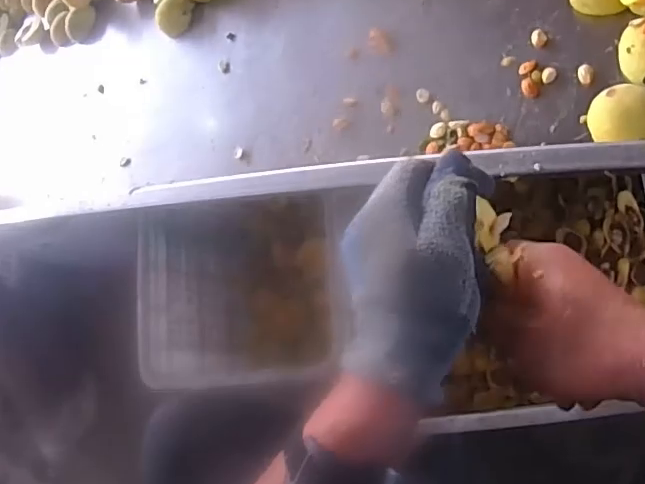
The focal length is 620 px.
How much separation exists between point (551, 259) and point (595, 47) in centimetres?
24.1

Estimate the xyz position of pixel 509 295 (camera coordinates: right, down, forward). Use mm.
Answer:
(99, 29, 317)

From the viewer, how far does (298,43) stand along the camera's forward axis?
631 millimetres

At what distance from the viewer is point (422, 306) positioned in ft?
1.00

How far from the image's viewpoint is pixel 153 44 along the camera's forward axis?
76.9cm

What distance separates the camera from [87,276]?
1250 mm

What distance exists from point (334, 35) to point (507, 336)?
39.9cm

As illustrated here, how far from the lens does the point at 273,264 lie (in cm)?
109.1

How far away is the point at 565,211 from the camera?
69.3cm

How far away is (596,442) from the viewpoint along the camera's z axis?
0.48m

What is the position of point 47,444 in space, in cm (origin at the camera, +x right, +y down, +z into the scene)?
(-77.3, 54.4, 151.7)

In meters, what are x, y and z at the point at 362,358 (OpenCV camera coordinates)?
(0.021, 0.060, 0.317)

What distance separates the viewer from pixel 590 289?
30.8 cm

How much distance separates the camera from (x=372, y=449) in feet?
1.03

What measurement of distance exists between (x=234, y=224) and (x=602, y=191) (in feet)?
2.00
